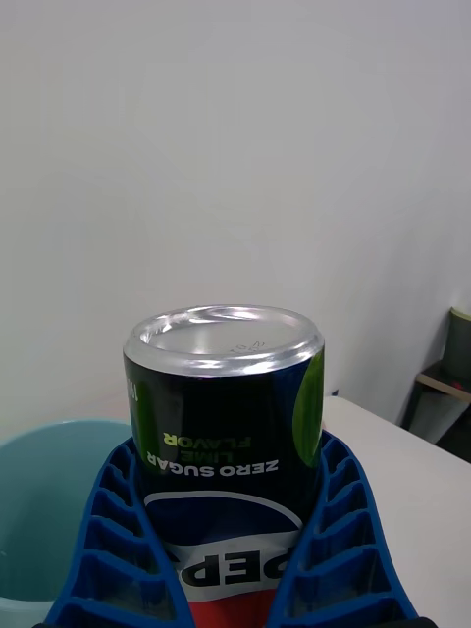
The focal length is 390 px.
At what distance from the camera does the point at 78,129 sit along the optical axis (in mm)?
357

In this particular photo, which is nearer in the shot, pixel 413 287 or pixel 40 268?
pixel 40 268

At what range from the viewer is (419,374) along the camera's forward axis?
4.380 ft

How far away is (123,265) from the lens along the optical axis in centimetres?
43.3

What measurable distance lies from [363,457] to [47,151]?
2.222 feet

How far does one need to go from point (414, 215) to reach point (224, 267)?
58.3cm

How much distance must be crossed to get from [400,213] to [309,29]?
0.458 metres

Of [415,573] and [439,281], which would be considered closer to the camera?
[415,573]

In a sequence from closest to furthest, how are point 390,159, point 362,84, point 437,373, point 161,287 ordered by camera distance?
1. point 161,287
2. point 362,84
3. point 390,159
4. point 437,373

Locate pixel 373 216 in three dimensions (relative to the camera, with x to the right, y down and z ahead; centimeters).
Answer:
(27.8, -19.9, 76.8)

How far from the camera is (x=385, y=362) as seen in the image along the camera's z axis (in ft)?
3.489

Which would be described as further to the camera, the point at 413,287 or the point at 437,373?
the point at 437,373

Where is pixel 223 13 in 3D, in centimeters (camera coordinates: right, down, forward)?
(-1.2, -33.1, 41.7)

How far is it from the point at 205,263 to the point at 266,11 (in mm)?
307

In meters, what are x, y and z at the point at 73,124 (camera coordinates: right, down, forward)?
(-0.149, -0.177, 0.353)

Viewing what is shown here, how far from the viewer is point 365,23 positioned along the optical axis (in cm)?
57.4

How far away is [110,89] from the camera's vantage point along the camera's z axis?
36.5 centimetres

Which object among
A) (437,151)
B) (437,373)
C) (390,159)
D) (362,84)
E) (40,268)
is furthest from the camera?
(437,373)

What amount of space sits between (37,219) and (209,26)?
277 millimetres

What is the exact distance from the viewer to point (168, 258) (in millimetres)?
472

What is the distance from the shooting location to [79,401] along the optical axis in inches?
17.67

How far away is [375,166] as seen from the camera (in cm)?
71.6

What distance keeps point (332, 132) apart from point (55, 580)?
0.669m
